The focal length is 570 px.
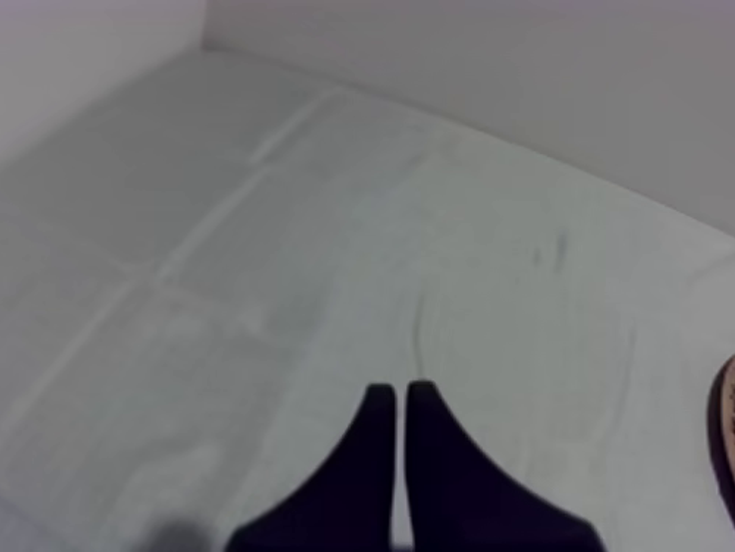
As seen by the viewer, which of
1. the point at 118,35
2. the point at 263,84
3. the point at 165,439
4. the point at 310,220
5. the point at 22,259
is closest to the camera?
the point at 165,439

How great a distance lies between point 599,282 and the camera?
486 millimetres

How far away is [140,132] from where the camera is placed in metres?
0.519

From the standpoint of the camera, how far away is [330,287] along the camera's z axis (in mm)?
413

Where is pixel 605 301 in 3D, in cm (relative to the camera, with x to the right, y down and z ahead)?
(20.7, 2.2, 46.5)

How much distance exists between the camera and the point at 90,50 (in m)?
0.514

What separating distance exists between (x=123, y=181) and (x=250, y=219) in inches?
4.93

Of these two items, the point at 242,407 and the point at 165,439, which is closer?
the point at 165,439

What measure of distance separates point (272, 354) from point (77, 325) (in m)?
0.135

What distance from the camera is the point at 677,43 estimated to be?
1.736 ft

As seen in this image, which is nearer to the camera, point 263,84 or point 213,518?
point 213,518

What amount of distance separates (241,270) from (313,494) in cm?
34.6

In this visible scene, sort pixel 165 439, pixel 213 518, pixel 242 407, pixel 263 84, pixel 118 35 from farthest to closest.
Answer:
pixel 263 84 > pixel 118 35 > pixel 242 407 > pixel 165 439 > pixel 213 518

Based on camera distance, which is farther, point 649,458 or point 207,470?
point 649,458

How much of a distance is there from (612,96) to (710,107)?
12.3 cm

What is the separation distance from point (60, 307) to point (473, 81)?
0.507 metres

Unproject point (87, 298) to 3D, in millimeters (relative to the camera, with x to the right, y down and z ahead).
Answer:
(-194, 15, 359)

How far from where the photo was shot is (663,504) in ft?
1.043

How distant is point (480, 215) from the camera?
0.522 meters

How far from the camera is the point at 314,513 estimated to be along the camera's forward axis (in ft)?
0.229

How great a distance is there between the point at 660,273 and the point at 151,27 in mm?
629

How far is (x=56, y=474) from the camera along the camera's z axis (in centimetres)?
26.1

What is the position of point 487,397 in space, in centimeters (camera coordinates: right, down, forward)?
(7.9, 8.0, 36.5)
